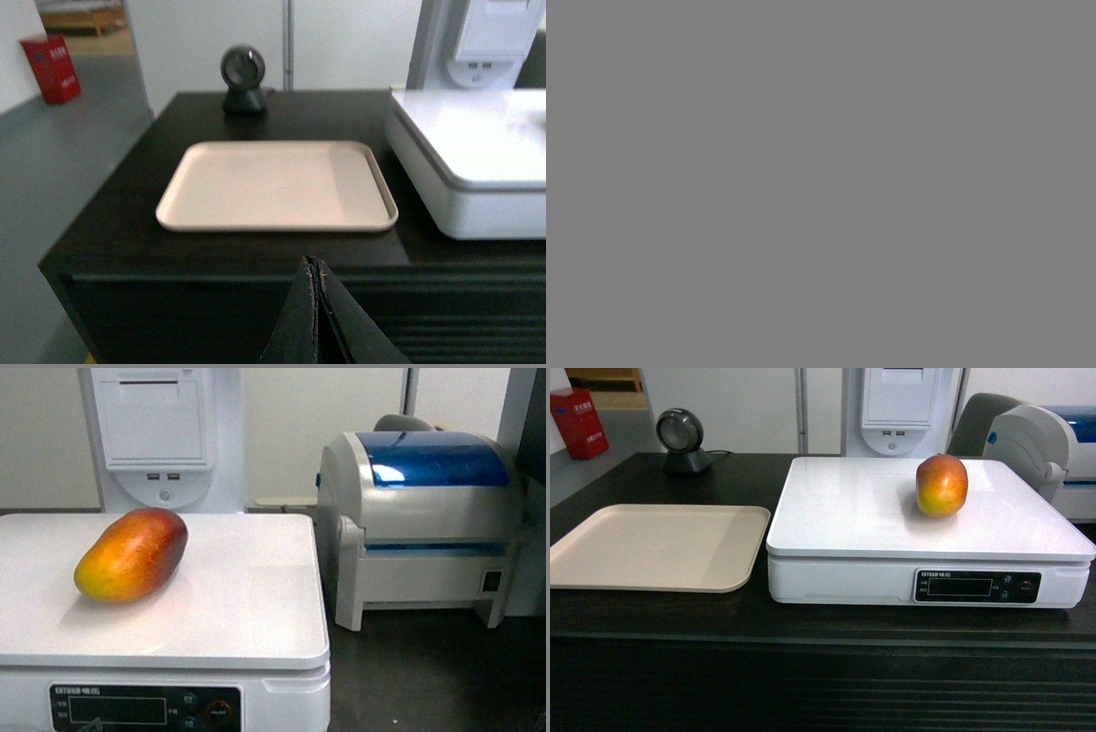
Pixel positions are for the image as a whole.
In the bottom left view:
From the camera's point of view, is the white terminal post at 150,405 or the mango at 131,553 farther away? The white terminal post is the farther one.
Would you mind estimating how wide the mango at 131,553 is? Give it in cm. About 6.0 cm across.
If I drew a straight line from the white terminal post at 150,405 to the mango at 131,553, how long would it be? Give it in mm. About 259 mm apart.
